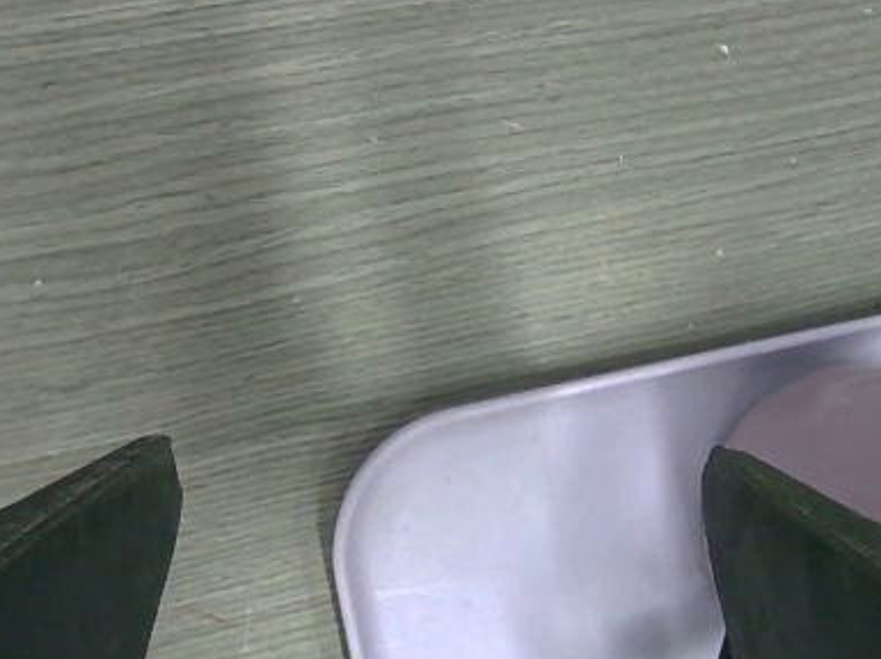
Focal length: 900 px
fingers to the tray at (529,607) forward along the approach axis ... 0.7 in
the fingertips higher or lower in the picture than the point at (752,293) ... lower
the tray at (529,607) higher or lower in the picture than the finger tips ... lower
